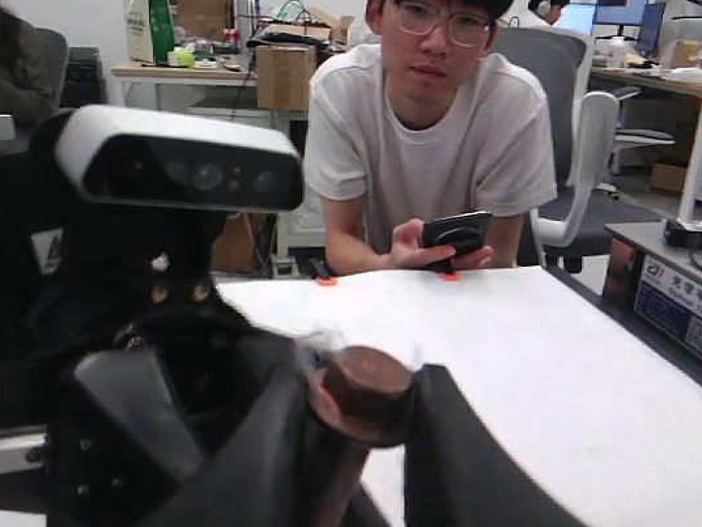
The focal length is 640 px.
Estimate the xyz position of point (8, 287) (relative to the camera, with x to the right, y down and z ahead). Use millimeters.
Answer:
(-113, 8, 214)

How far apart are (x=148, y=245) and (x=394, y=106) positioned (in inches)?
29.74

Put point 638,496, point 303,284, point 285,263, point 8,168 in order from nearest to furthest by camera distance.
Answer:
point 8,168, point 638,496, point 303,284, point 285,263

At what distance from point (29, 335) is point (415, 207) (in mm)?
810

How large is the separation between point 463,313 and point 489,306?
34 millimetres

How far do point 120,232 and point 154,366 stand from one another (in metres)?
0.056

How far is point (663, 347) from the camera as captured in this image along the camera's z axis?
587 mm

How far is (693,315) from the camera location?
611 mm

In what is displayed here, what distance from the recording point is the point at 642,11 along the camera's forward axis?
3.189 metres

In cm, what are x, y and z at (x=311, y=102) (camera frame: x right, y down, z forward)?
(-6.0, -24.6, 96.3)

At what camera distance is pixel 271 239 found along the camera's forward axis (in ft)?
6.964

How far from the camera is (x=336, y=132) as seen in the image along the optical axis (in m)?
0.946

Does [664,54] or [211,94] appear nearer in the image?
[211,94]

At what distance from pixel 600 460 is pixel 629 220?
1446mm

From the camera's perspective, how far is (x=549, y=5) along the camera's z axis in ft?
10.828

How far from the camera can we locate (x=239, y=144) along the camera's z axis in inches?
7.57

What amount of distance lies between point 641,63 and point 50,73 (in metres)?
2.569

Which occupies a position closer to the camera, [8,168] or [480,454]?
[480,454]

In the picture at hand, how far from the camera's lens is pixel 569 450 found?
0.446 meters

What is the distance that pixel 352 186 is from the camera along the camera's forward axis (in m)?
0.981

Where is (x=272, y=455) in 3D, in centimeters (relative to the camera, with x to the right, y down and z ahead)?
(-1.0, 2.5, 8.3)

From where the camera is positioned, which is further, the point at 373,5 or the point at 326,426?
the point at 373,5

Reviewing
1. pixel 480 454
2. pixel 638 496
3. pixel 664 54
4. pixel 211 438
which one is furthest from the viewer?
pixel 664 54
